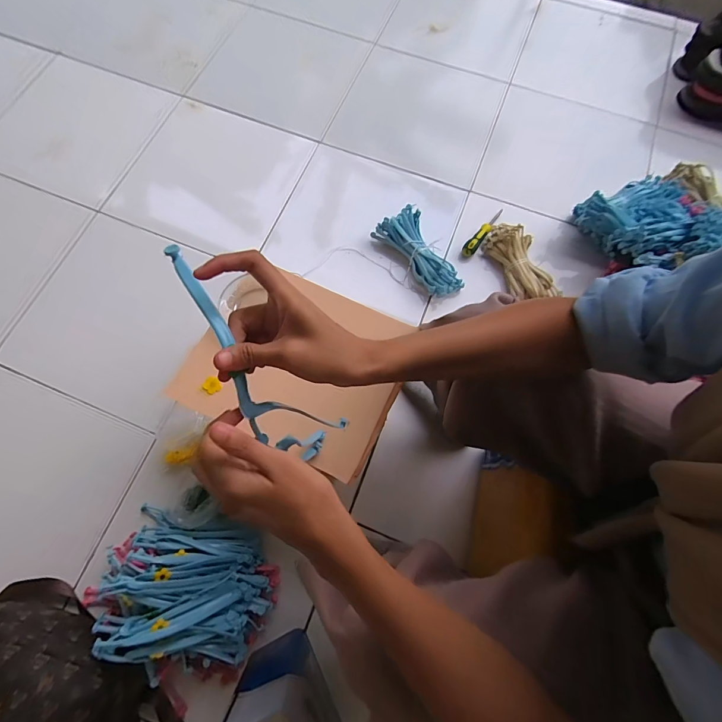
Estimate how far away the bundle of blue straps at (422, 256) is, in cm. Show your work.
Endpoints: (385, 217), (458, 293)
True size ≈ 23.0 cm
Size in pixels = √((458 - 385)² + (293 - 217)²) = 105 px
Focal length ≈ 380 px
Distance from the camera = focal length × true size / size in pixels = 380 × 23.0 / 105 = 83.2 cm
